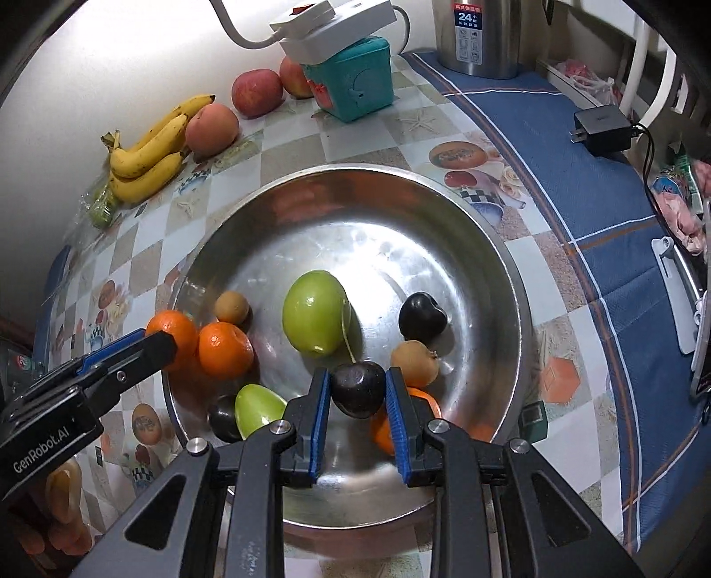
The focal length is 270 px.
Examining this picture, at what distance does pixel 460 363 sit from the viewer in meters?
0.148

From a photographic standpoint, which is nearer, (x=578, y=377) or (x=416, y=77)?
(x=578, y=377)

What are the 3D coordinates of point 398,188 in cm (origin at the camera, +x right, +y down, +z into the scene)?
(2.9, -7.8, 16.8)

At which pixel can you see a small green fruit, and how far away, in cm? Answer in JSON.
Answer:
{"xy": [258, 409], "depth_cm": 13.4}

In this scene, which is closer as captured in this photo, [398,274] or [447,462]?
[447,462]

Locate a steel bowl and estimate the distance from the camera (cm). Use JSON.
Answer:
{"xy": [489, 249], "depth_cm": 13.7}

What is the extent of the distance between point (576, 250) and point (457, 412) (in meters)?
0.151

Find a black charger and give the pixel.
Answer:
(602, 129)

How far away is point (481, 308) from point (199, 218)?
0.890 ft

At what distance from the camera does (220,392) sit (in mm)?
174

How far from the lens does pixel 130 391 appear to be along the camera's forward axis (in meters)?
0.197

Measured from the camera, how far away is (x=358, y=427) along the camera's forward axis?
0.495 feet

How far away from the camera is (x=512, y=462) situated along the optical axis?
2.33 inches

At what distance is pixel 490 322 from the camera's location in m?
0.139

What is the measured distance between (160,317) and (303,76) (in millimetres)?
322

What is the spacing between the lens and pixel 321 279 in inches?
5.94

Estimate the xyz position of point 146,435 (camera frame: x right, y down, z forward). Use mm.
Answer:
(-193, 121, 178)

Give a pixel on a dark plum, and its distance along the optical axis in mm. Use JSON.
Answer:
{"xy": [357, 389], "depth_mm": 114}

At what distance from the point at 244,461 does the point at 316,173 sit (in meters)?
0.183

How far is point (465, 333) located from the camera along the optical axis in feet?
0.500

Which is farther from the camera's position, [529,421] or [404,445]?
[529,421]
